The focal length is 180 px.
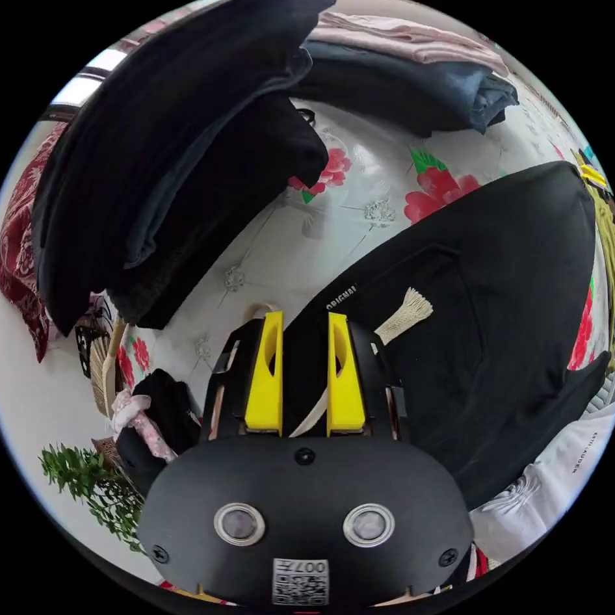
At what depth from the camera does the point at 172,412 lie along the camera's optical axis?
20.2cm

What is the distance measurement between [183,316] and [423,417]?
0.350m

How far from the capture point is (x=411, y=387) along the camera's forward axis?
0.155 metres

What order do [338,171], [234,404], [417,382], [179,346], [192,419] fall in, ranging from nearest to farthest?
[234,404]
[417,382]
[338,171]
[192,419]
[179,346]

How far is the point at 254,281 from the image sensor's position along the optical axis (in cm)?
21.4

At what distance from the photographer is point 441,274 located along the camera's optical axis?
0.152 metres

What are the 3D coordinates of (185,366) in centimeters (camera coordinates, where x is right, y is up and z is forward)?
(-20.2, -9.5, 25.2)

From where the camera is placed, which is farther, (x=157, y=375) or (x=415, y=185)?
(x=157, y=375)

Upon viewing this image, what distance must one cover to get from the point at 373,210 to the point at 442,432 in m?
0.261

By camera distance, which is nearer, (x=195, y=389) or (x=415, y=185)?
(x=415, y=185)

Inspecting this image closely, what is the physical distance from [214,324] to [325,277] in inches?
6.32

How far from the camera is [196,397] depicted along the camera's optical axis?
0.250m

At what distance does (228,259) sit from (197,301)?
0.262 feet

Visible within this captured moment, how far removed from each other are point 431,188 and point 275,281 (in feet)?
0.717

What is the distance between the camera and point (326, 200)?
0.623 feet

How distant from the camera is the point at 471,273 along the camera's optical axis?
13.9 cm

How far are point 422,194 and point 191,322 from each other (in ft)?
1.156

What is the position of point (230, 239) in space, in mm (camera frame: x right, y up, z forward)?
(-101, 89, 218)

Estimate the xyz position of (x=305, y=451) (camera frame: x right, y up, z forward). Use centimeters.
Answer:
(-0.1, -4.5, 4.7)

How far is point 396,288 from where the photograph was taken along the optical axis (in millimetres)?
163

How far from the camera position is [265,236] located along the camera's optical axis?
0.209 meters

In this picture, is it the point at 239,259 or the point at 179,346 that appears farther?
the point at 179,346

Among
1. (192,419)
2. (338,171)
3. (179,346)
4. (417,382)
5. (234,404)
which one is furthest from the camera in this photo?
(179,346)
